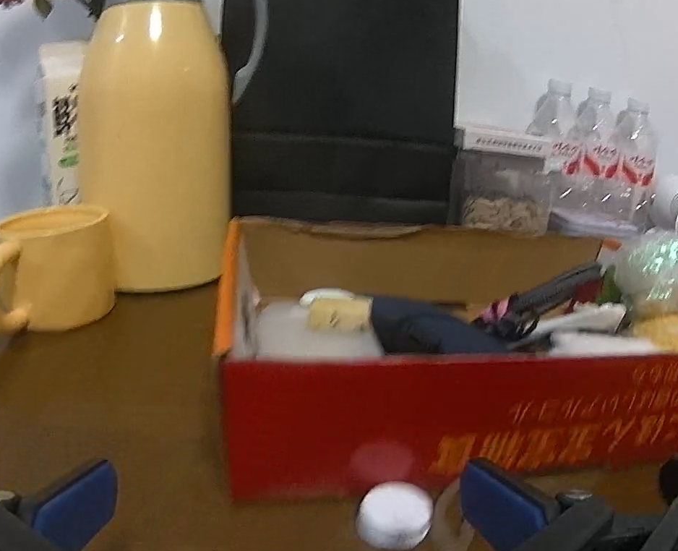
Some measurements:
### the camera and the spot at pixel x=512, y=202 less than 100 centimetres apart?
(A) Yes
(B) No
A

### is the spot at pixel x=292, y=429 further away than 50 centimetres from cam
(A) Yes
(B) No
B

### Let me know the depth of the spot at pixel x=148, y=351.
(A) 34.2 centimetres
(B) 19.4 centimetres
A

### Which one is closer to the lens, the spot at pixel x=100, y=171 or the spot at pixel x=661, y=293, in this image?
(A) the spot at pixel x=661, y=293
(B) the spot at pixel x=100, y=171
A

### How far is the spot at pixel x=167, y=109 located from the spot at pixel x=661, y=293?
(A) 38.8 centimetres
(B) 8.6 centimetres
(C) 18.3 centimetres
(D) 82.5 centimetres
A

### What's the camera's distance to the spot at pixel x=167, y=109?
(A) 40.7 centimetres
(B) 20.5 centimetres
A

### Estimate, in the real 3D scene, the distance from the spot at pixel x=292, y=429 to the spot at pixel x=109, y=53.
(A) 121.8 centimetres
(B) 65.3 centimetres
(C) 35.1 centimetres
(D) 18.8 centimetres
C

